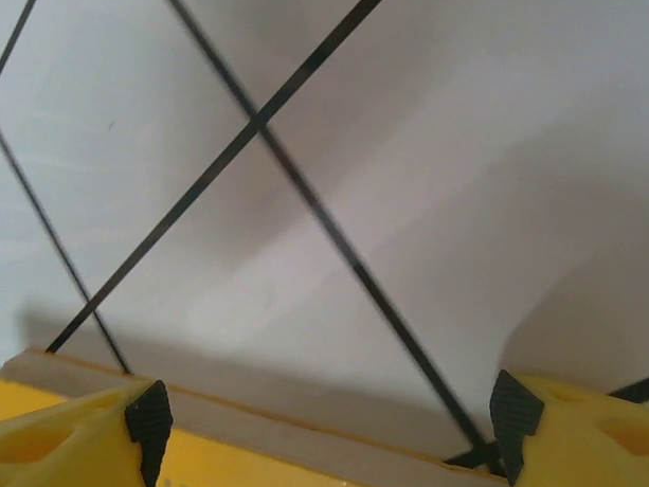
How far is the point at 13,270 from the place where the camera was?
0.18 m

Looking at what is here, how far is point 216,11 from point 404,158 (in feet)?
0.22

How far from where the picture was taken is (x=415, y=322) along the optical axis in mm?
100

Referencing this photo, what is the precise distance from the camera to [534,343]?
8.9cm

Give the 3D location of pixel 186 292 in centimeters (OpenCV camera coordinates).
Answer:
(-4.4, 1.6, 13.3)

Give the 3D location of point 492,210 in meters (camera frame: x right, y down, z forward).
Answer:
(0.036, -0.007, 0.090)

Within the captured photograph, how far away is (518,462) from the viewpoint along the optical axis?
0.08 m

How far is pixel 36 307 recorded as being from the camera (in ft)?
0.57

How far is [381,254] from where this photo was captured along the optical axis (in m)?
0.10

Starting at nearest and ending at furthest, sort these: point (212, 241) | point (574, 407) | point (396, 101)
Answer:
point (574, 407)
point (396, 101)
point (212, 241)

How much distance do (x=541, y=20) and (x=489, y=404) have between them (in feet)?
0.27

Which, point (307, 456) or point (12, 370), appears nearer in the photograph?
point (307, 456)

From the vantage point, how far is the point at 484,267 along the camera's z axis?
0.09m

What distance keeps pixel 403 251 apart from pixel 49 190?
0.460ft

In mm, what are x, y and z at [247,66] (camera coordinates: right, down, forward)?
(-21, -48, 113)

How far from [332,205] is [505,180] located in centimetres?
4.1

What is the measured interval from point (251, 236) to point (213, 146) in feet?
0.09

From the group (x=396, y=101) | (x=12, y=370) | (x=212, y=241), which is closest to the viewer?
(x=396, y=101)

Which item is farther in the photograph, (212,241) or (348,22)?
(212,241)

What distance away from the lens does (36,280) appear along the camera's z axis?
0.558 feet

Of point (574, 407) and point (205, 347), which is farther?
point (205, 347)

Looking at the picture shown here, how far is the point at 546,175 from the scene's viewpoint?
0.277ft
